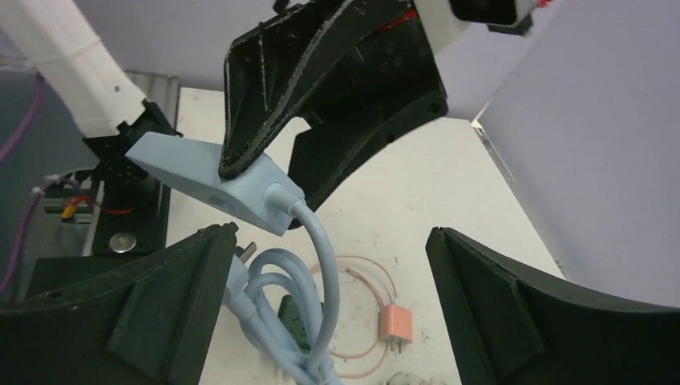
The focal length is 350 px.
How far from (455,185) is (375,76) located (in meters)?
0.587

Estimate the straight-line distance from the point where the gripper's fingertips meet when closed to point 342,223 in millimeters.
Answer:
437

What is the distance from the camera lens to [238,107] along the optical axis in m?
0.183

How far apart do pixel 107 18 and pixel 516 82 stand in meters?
0.863

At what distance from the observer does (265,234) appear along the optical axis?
1.726 ft

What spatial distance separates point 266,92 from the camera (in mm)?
176

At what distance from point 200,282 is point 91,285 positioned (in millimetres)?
36

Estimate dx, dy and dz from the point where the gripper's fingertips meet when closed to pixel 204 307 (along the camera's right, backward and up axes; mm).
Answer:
(-43, 31, -21)

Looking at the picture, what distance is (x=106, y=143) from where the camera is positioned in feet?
1.278

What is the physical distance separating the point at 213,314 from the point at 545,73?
2.837 ft

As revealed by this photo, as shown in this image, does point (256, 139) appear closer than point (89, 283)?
No

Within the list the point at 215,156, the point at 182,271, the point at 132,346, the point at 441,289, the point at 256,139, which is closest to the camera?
the point at 132,346

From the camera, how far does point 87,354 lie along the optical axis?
0.211 ft

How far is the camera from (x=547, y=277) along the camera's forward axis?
0.092 metres

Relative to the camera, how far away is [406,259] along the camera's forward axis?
580mm

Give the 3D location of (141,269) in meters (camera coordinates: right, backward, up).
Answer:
(-0.054, -0.095, -0.021)

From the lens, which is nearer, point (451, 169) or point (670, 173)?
point (670, 173)

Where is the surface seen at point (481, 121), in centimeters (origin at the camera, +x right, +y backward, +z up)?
(39.4, -94.9, 19.3)

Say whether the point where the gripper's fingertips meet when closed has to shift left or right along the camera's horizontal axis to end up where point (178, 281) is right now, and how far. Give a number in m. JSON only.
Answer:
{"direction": "left", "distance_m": 0.043}

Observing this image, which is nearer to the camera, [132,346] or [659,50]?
[132,346]

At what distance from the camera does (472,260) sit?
104 millimetres

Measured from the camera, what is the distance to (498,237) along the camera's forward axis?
26.74 inches

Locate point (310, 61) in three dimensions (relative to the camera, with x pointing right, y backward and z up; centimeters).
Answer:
(-1.3, -16.5, 6.2)

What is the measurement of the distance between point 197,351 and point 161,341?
27mm

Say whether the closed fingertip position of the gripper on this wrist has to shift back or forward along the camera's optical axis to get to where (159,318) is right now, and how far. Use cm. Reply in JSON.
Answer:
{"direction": "back", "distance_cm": 6.0}

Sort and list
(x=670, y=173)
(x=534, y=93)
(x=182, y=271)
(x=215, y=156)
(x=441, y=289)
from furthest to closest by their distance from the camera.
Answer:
1. (x=534, y=93)
2. (x=670, y=173)
3. (x=215, y=156)
4. (x=441, y=289)
5. (x=182, y=271)

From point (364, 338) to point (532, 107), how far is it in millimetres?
652
